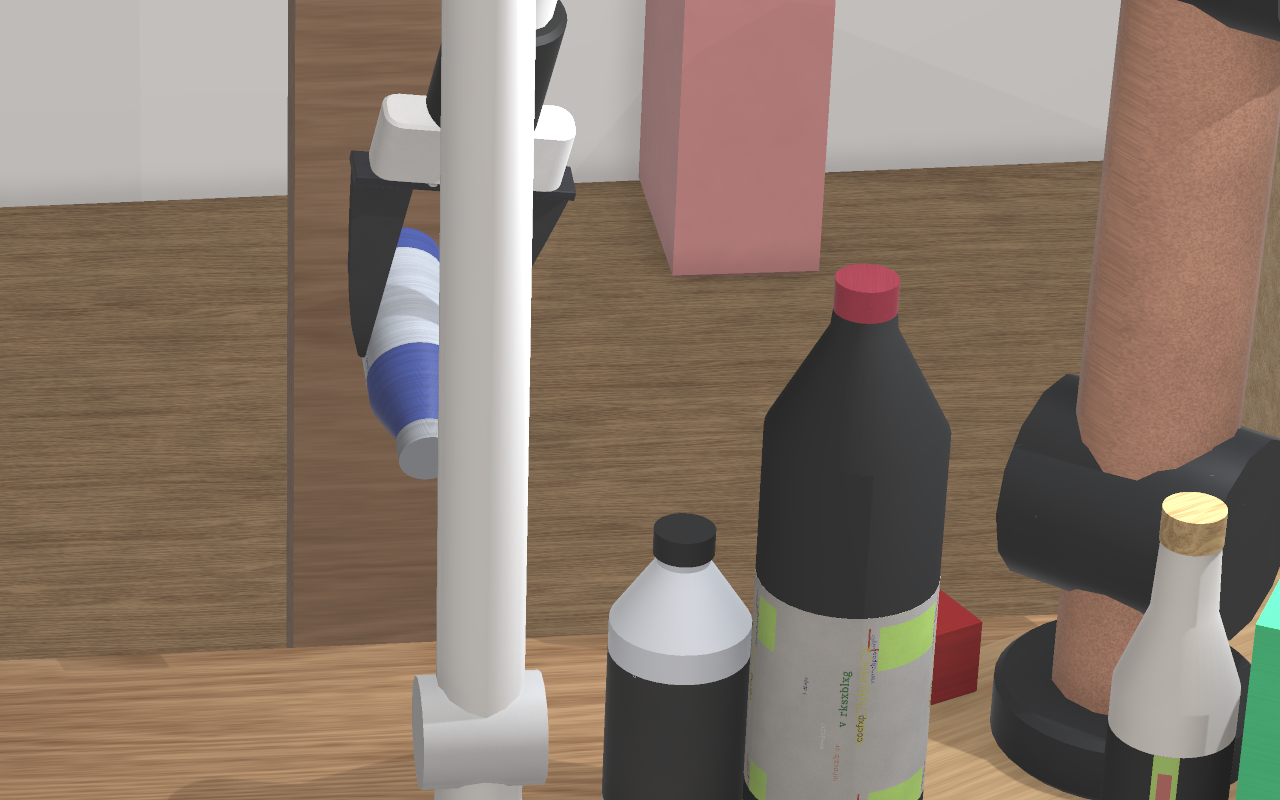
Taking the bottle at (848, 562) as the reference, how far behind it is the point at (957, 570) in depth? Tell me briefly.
That's about 7.1 feet.

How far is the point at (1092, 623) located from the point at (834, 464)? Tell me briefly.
Estimated: 0.8 feet.

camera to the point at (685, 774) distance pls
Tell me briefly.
It's 7.4 feet away.

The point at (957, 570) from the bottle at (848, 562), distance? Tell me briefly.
Best guess: 7.1 feet.

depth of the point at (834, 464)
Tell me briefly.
I'd say 7.0 feet.

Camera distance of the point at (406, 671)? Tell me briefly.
Around 7.9 feet.

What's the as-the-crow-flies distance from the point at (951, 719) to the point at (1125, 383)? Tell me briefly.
They're about 0.8 feet apart.

